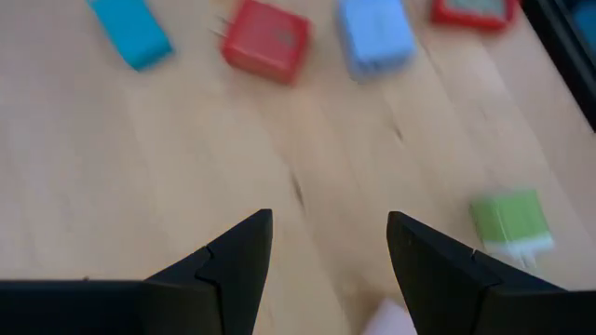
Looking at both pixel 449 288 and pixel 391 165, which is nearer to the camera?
pixel 449 288

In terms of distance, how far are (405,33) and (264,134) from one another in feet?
0.416

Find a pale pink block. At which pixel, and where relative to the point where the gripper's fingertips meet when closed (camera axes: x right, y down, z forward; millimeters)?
[386,320], offset (50, 86, 101)

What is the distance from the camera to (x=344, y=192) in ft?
0.738

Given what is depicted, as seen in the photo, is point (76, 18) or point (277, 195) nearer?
point (277, 195)

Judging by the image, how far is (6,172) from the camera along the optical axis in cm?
22.6

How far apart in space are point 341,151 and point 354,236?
64 millimetres

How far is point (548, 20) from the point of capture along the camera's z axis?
0.247 metres

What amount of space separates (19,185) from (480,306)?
29.8cm

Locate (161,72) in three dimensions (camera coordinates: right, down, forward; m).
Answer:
(-0.111, -0.079, 0.239)

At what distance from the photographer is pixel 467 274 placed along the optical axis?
63mm

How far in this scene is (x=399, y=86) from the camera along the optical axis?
0.239m

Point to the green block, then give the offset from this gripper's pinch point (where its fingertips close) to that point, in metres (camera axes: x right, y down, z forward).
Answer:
(507, 221), offset (0.124, 0.014, 0.083)

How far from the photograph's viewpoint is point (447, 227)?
22.1 centimetres

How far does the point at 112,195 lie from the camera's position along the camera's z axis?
8.79 inches

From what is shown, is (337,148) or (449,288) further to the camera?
(337,148)

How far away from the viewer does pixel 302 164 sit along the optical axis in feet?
0.748

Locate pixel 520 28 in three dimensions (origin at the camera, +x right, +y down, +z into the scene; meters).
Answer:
(0.182, -0.118, 0.248)

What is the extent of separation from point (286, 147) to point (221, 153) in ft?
0.163
